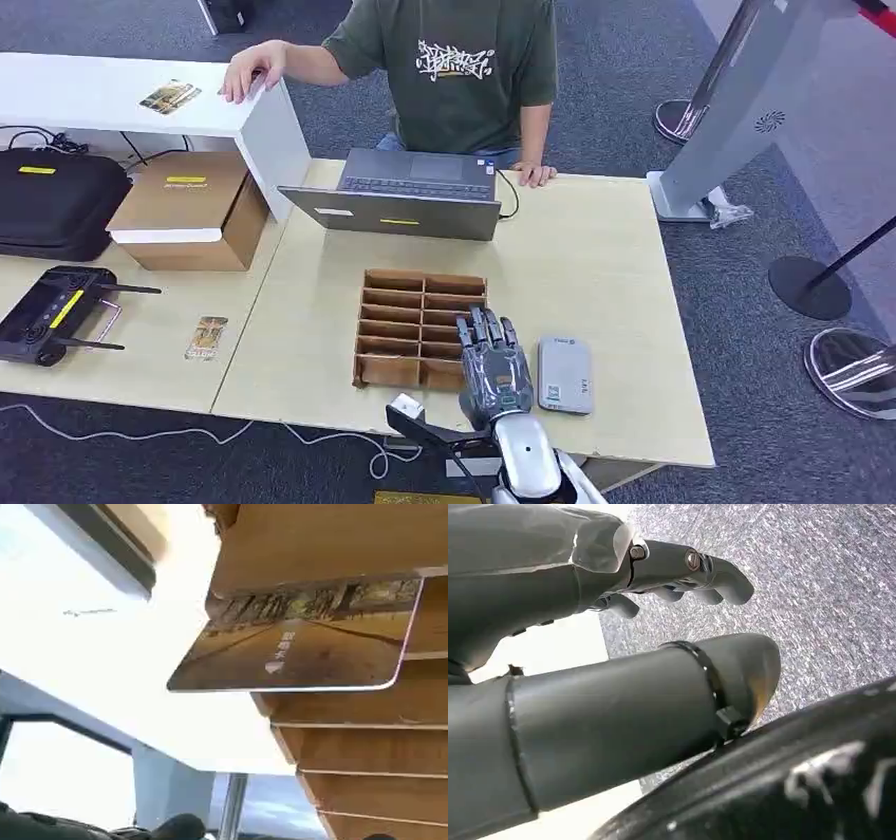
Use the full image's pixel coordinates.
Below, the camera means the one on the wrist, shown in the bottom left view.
Depth reading at point x=29, y=560?
A: 0.26m B: 0.19m C: 0.09m D: 0.13m

A

Could you estimate how far point x=67, y=728 is from the camera?
A: 1.94m B: 3.73m

B

Depth difference? point x=64, y=717 vs. the card at pixel x=304, y=643.
A: 3.50m B: 0.97m C: 6.64m D: 1.84m

A

